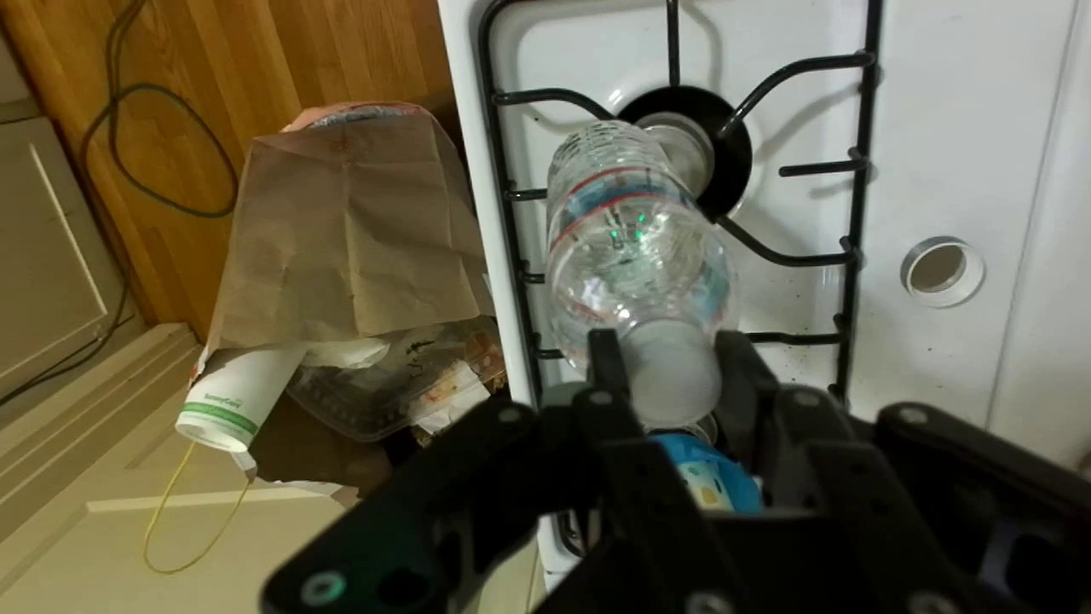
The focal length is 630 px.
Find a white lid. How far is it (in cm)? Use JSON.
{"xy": [668, 355], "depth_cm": 15.9}
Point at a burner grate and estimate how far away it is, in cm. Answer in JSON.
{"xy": [862, 60], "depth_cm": 35.6}
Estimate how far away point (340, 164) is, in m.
0.707
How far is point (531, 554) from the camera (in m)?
0.727
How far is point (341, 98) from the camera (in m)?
1.346
